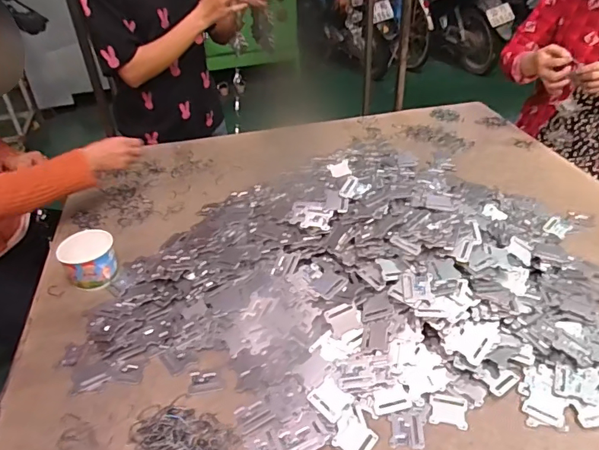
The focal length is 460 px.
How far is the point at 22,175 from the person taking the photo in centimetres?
85.6

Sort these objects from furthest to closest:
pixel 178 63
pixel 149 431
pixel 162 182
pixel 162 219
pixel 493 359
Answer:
pixel 178 63 → pixel 162 182 → pixel 162 219 → pixel 493 359 → pixel 149 431

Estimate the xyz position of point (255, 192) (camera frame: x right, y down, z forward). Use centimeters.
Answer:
(-10.2, -7.7, 108.4)

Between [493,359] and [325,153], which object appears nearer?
[493,359]

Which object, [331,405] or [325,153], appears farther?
[325,153]

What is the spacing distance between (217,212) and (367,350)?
0.489 metres

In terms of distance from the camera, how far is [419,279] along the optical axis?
69.2 cm

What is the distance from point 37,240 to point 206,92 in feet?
2.133

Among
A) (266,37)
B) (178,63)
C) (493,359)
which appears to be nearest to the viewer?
(493,359)

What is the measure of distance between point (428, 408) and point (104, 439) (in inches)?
16.74

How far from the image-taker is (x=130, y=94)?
1.271 m

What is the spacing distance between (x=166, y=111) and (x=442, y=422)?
1.118 m

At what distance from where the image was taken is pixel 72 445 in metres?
0.592

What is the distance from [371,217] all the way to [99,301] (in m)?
0.492

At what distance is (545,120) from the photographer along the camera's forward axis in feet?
4.600

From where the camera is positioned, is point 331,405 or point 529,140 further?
point 529,140

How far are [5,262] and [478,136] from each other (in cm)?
122.4

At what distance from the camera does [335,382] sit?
0.629m

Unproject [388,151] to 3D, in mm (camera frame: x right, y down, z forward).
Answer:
(238, -198, 1245)

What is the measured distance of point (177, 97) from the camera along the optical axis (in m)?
1.361

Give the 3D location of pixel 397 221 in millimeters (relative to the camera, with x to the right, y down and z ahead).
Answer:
(159, -5, 754)

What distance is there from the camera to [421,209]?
2.519 feet

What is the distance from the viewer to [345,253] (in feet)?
2.462
